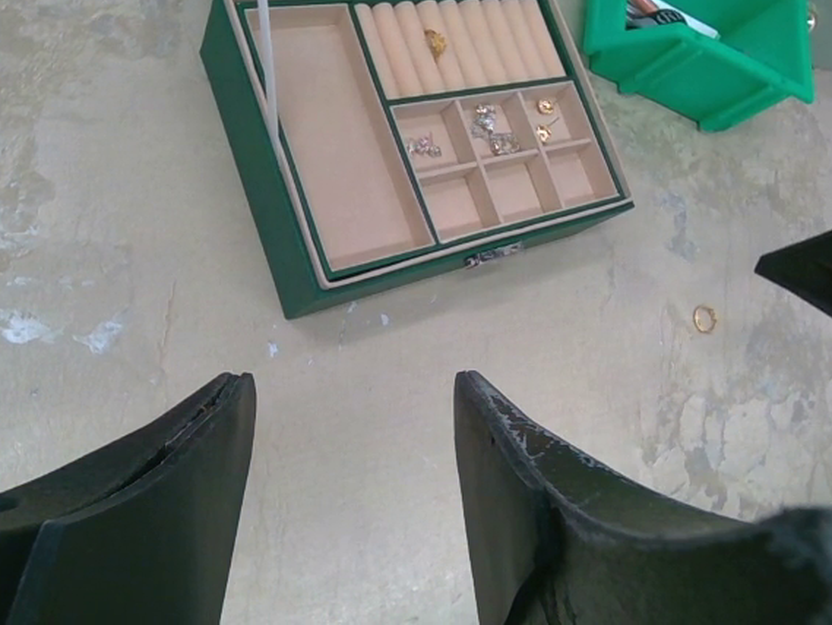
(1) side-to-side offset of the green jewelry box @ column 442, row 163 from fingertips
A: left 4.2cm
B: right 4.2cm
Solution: B
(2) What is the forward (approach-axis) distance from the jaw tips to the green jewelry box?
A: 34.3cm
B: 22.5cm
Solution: B
